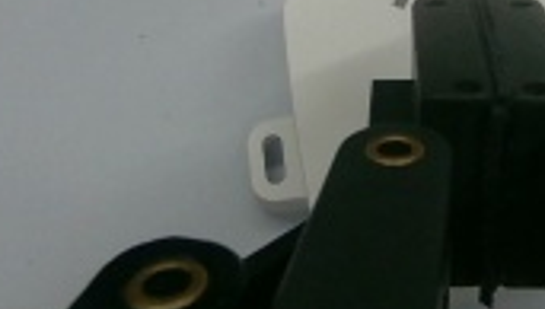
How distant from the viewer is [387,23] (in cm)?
13.0

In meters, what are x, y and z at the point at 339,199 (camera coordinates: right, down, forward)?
(0.007, 0.004, 0.070)

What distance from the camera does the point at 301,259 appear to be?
6.4 cm

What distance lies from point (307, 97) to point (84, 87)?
0.229 ft

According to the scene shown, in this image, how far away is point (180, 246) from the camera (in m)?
0.071

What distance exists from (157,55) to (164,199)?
3.7cm

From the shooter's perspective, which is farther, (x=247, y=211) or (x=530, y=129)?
(x=247, y=211)

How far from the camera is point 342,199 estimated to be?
0.231 ft

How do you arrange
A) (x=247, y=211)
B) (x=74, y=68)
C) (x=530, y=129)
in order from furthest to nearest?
(x=74, y=68) → (x=247, y=211) → (x=530, y=129)

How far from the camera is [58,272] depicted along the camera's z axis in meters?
0.157

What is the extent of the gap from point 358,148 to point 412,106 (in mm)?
17

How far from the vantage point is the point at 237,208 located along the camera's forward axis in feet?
0.509

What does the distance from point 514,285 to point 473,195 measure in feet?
0.044

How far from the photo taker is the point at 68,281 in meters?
0.156

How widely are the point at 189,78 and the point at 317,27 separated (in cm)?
4.8

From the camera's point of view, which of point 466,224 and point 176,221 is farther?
point 176,221

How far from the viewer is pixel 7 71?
0.182 m

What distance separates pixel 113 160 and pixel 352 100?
0.065 m

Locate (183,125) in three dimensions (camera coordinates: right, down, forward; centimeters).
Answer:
(-1.9, -0.7, 16.6)

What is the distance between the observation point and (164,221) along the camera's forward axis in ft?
0.516

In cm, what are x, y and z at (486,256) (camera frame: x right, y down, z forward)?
(2.7, 1.3, 8.6)

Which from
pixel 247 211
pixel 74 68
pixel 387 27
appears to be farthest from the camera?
pixel 74 68
